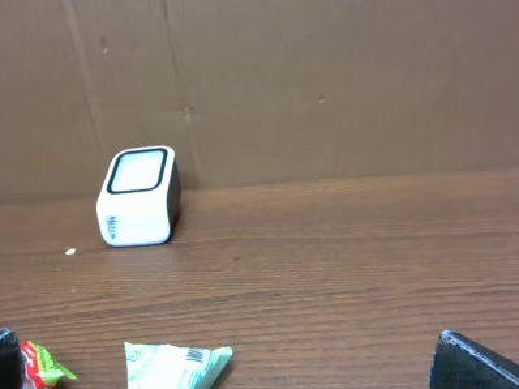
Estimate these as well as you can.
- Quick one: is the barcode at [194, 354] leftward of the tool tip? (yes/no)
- Yes
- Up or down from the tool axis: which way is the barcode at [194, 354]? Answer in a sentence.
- In the gripper's frame, the vertical direction toward the barcode at [194, 354] is down.
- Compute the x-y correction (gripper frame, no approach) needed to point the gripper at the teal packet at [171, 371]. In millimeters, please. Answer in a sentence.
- Aligning the claw with the teal packet at [171, 371] in the tool frame takes 37 mm to the left and 156 mm down.
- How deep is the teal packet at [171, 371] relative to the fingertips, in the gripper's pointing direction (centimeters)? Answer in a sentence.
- Depth-wise, along the approach, the teal packet at [171, 371] lies in front of the fingers by 14.1 cm.
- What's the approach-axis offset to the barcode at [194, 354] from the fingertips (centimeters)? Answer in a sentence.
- Along the tool axis, the barcode at [194, 354] sits beyond the tool tip by 15.6 cm.
